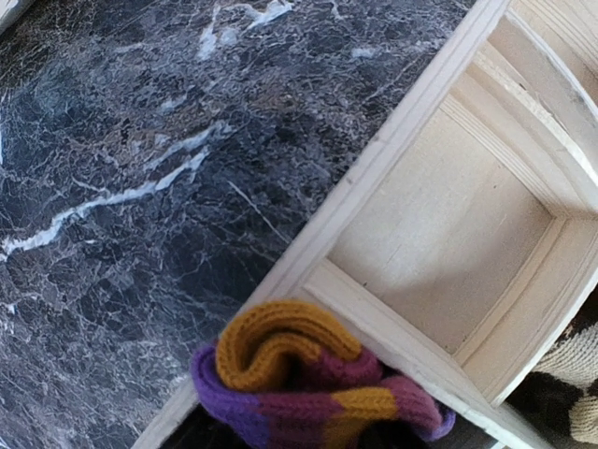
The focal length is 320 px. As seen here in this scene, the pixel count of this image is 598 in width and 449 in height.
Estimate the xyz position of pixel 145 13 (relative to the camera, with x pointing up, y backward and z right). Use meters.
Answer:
(0.101, -0.118, -0.069)

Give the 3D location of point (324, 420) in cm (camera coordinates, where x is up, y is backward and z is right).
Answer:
(-4.1, -5.9, 0.7)

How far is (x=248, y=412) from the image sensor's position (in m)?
0.059

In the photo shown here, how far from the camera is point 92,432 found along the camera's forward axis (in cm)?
14.3

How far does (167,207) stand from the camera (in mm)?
123

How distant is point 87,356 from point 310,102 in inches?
6.47

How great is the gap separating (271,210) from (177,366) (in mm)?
82

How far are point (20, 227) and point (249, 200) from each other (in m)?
0.140

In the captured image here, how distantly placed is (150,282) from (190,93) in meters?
0.081

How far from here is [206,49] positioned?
0.116 meters

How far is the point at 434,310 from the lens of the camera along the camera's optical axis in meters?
0.111

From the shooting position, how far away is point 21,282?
0.459 feet

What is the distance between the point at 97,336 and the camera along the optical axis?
0.134 metres

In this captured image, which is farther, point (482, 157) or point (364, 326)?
point (482, 157)

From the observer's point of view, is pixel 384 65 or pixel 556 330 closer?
pixel 556 330

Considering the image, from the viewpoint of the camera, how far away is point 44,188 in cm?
13.2

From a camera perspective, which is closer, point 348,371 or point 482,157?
point 348,371

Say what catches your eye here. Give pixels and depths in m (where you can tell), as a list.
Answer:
- rolled purple sock (308, 383): 0.067 m
- brown argyle sock (561, 394)
